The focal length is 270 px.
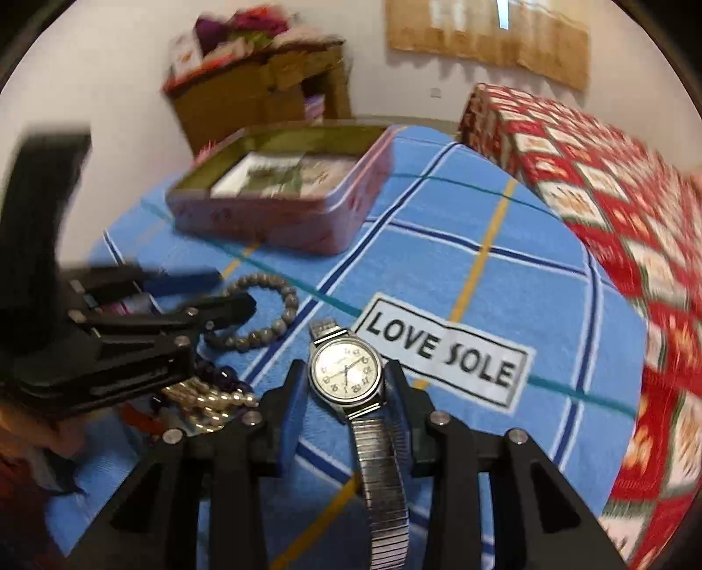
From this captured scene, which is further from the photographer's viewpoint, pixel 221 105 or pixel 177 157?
pixel 177 157

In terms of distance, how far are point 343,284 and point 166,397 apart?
133mm

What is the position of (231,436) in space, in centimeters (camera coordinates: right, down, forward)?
(-3.2, 3.9, 6.6)

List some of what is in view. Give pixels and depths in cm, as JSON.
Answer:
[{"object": "silver wristwatch", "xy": [347, 373], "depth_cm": 12.2}]

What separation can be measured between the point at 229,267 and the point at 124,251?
186 millimetres

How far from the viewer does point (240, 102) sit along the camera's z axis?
892 mm

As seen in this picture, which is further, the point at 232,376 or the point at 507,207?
the point at 507,207

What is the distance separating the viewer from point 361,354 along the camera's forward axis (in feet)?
0.41

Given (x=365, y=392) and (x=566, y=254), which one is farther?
(x=566, y=254)

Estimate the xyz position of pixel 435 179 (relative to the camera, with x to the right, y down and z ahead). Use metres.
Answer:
(0.086, -0.112, 0.223)

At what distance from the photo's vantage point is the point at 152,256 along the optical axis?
230mm

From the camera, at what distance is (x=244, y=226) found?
19.9cm

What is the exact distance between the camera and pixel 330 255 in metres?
0.19

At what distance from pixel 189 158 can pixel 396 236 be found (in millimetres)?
1535

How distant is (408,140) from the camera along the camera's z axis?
0.913 feet

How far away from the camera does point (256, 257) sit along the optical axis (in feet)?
0.66

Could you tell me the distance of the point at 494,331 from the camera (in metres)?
0.12

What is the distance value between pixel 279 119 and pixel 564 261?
1.26 metres
